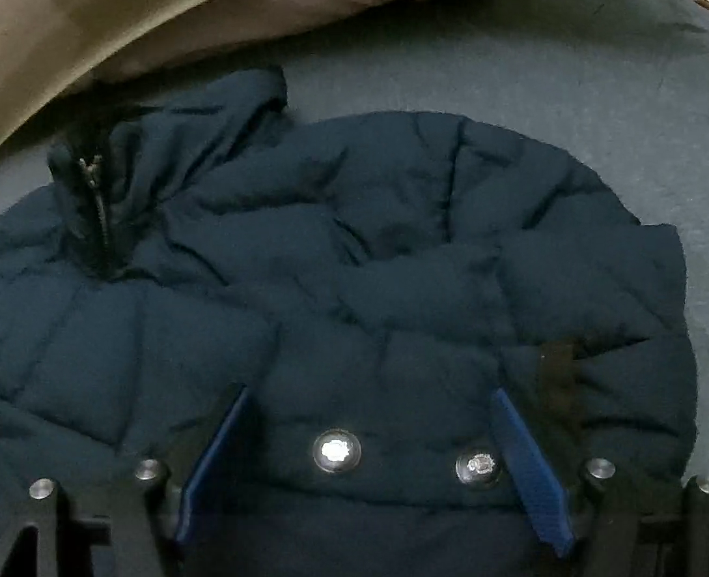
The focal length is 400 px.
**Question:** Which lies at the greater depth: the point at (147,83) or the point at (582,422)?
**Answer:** The point at (147,83).

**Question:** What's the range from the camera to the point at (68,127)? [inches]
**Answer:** Roughly 13.3 inches.

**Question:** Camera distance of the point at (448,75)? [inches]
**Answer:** Roughly 10.3 inches.

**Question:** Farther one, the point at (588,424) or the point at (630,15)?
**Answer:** The point at (630,15).

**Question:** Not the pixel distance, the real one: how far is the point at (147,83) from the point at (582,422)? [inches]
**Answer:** Roughly 18.2 inches.

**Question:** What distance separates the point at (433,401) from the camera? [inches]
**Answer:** Roughly 4.4 inches.

